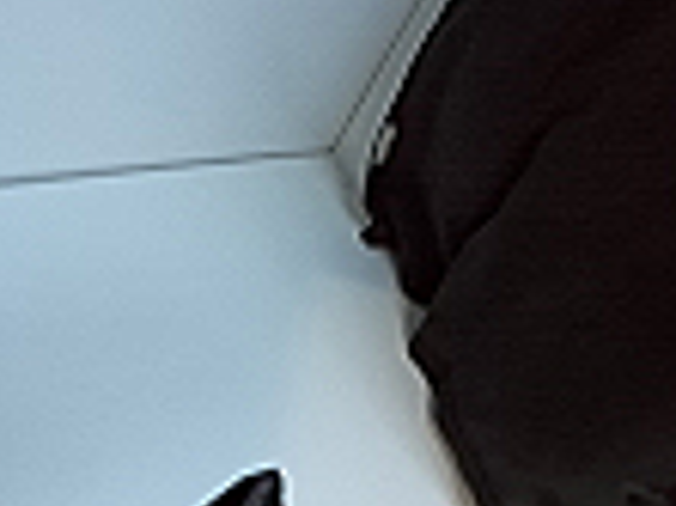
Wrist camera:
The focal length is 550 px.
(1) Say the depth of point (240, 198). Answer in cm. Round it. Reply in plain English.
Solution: That's 48 centimetres.
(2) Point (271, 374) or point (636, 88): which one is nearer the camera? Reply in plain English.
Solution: The nearer one is point (636, 88).
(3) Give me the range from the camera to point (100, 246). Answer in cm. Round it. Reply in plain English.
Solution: Roughly 39 centimetres from the viewpoint.
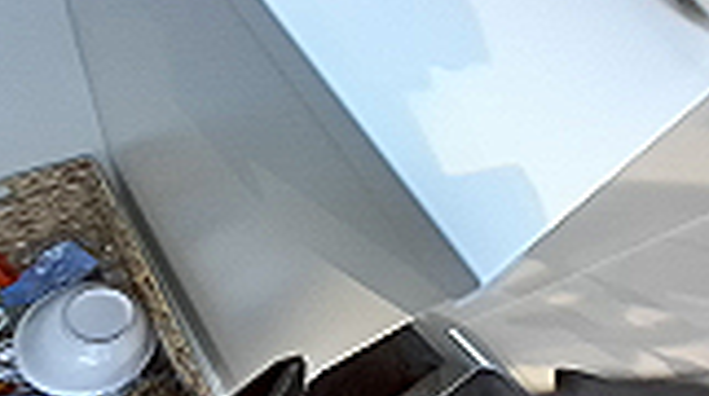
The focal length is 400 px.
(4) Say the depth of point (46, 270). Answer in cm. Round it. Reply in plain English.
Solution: That's 61 centimetres.
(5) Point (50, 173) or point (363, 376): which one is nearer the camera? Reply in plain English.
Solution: The nearer one is point (50, 173).
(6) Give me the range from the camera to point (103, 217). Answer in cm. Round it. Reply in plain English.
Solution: Roughly 63 centimetres from the viewpoint.
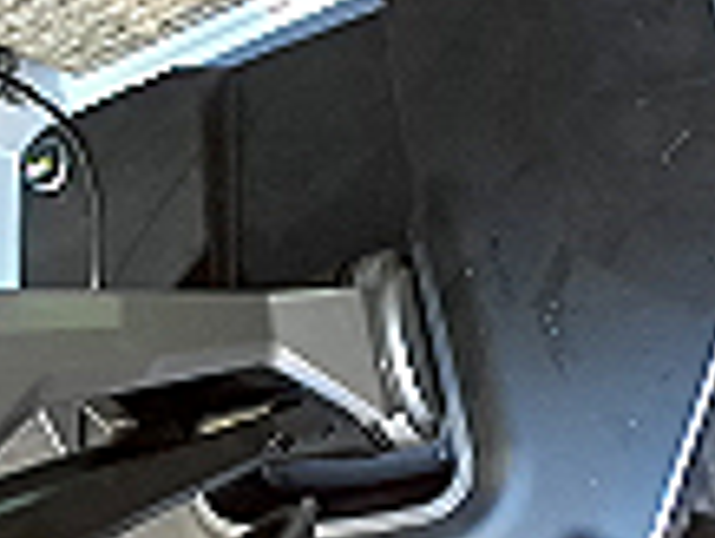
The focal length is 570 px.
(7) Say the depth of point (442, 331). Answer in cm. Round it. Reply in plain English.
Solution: That's 37 centimetres.
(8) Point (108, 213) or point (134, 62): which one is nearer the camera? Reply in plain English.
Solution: The nearer one is point (108, 213).
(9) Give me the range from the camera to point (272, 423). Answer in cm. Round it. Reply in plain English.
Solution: Roughly 27 centimetres from the viewpoint.
